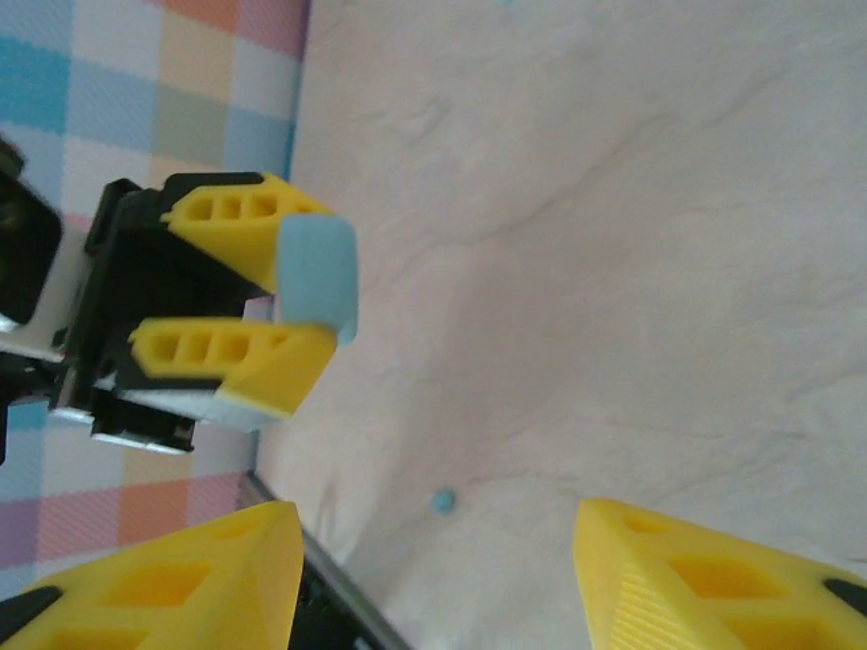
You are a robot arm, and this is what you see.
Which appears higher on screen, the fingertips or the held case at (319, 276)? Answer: the held case at (319, 276)
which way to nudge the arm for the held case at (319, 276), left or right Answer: left
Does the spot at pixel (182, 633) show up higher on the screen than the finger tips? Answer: no
